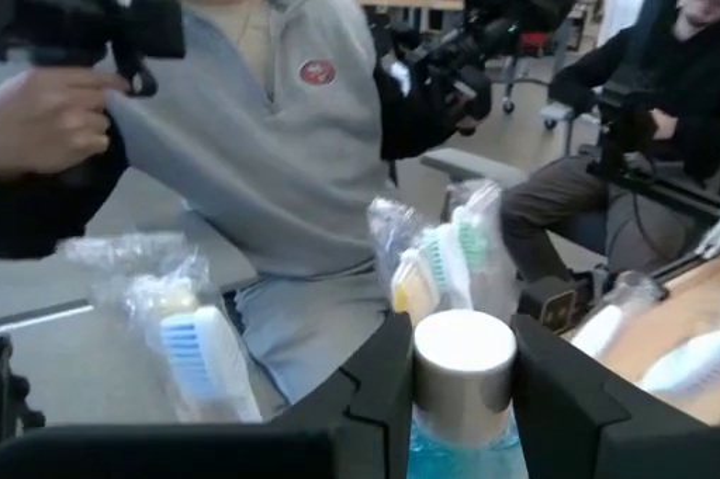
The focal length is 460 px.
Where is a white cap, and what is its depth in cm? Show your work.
Pixel: (466, 346)
Endpoints: (465, 311), (465, 447)
Size in pixels = 447 - 311 = 136 px
Actual size ≈ 2.8 cm
Distance = focal length · actual size / size in pixels = 460 · 2.8 / 136 = 9.5 cm
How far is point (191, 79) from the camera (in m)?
0.621
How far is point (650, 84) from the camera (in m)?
0.714
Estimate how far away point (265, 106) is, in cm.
67.1
